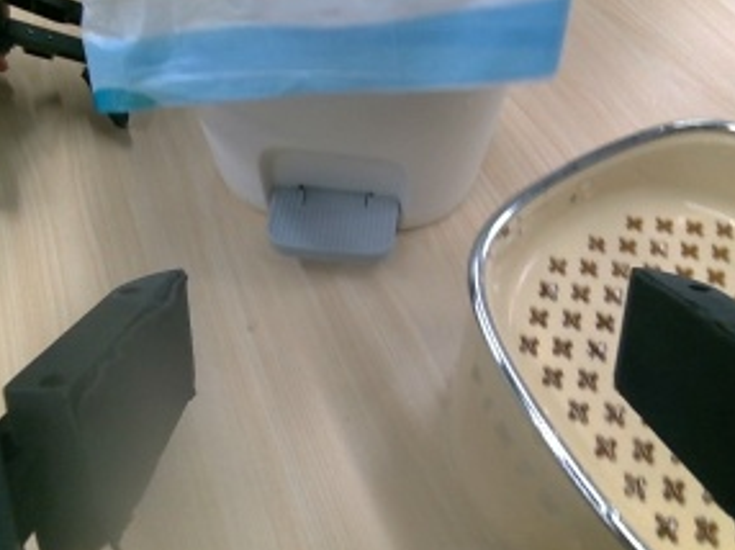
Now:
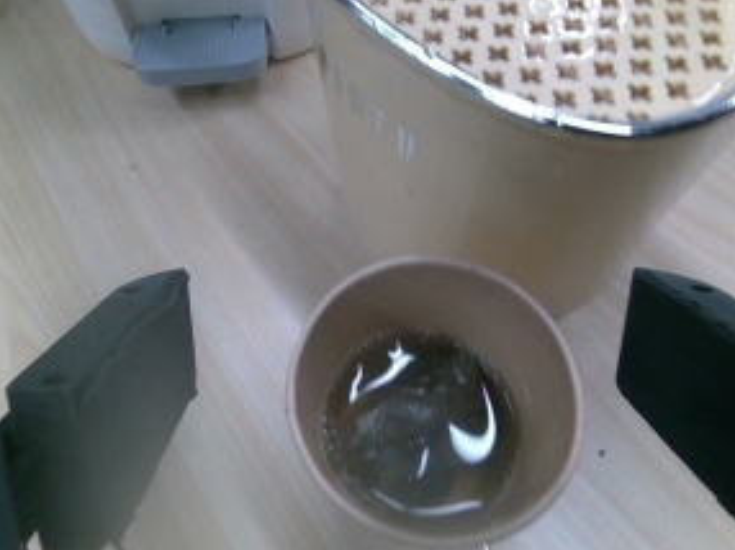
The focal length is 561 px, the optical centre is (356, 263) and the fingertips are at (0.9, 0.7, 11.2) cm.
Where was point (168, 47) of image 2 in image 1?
[302, 220]
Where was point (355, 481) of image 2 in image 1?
out of view
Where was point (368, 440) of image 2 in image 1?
out of view
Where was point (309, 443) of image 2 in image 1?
out of view
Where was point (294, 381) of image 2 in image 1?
out of view
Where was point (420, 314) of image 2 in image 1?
out of view
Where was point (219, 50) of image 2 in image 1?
[351, 232]
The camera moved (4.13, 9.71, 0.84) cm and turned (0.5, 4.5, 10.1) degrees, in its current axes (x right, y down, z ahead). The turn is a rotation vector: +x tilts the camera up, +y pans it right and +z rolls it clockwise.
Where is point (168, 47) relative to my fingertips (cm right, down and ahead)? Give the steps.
Same point in image 1: (302, 220)
Lens distortion: small
Without the rotation = (302, 220) rotated by (-0.5, -4.5, -10.1) degrees = (251, 239)
Disparity in y = 239 - 47 = 192 px
Pixels from centre = 239 - 263 = -24 px
Depth = (focal length * move down - pixels from centre * move ahead) / disparity = (561 * 9.71 - (-24) * 0.84) / 192 = (5447.31 - (-20.16)) / 192 = 5467.47 / 192 = 28.5 cm
Right of the camera = (x - centre x) * depth / focal length = (168 - 356) * 28.5 / 561 = -9.6 cm
Down from the camera = (y - centre y) * depth / focal length = (47 - 263) * 28.5 / 561 = -11.0 cm
From the fingertips = (right, down, depth) - fingertips = (-9.6, -11.0, 28.5) - (0.9, 0.7, 11.2) = (-10.5, -11.7, 17.3) cm
Between the fingers? no
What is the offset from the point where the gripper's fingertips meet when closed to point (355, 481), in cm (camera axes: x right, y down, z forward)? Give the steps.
Same point in image 1: out of view, so can't triangulate
Estimated depth ~ 16.4 cm
Right of the camera = (x - centre x) * depth / focal length = (355 - 356) * 16.4 / 561 = 0.0 cm
Down from the camera = (y - centre y) * depth / focal length = (481 - 263) * 16.4 / 561 = 6.4 cm
From the fingertips = (right, down, depth) - fingertips = (0.0, 6.4, 16.4) - (0.9, 0.7, 11.2) = (-0.9, 5.7, 5.2) cm
Between the fingers? no
